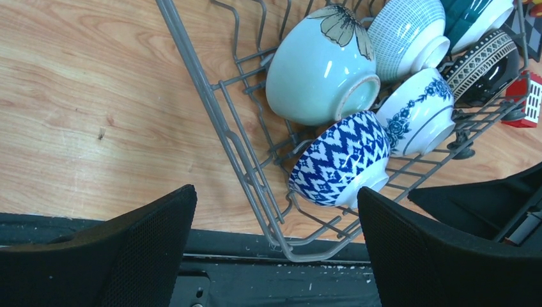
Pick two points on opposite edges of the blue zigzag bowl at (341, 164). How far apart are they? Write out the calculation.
Actual size ≈ 9.7 cm
Edges: (303, 197), (386, 135)
Size in pixels = √((386 − 303)² + (197 − 135)²) = 104 px
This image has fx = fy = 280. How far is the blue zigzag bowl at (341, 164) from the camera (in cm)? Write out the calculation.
Depth = focal length × actual size / size in pixels = 280 × 9.7 / 104 = 26.1 cm
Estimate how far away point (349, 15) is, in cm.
23.5
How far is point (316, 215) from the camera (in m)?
0.35
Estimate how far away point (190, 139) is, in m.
0.27
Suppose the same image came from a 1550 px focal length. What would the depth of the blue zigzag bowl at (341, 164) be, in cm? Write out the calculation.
Depth = focal length × actual size / size in pixels = 1550 × 9.7 / 104 = 144.6 cm
